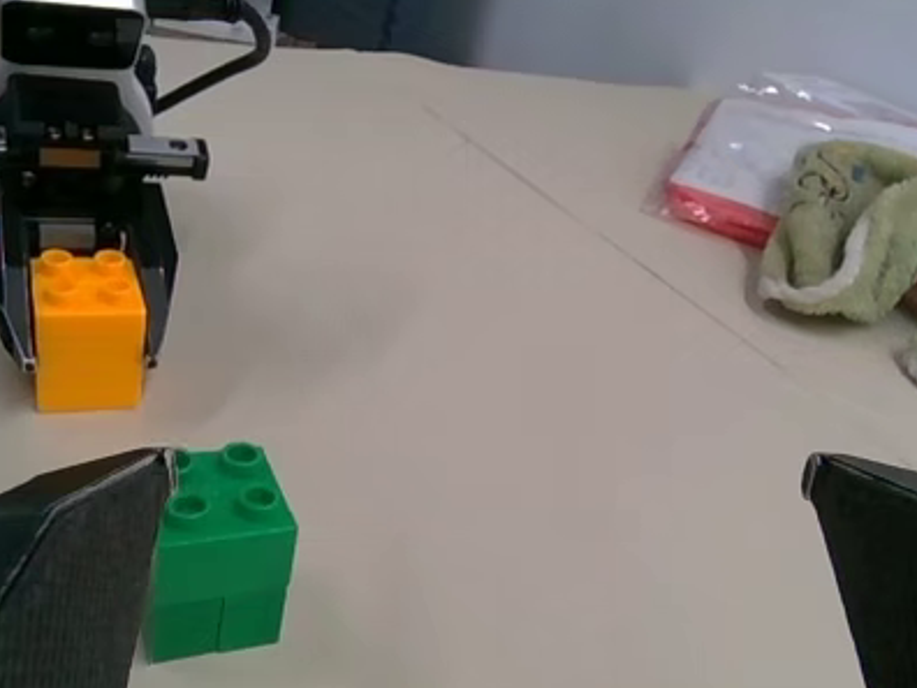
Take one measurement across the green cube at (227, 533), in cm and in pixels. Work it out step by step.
Actual size ≈ 4.9 cm
Opposite edges: (212, 650), (239, 443)
Size in the image = sqrt((239 - 212)^2 + (650 - 443)^2) = 209 px
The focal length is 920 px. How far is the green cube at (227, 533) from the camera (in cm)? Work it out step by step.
Distance from the camera = focal length * actual size / size in the image = 920 * 4.9 / 209 = 21.6 cm
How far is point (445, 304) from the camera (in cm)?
39.9
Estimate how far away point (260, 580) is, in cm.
20.7
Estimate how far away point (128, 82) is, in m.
0.290
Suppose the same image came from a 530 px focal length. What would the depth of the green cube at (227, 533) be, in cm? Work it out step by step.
Distance from the camera = focal length * actual size / size in the image = 530 * 4.9 / 209 = 12.4 cm
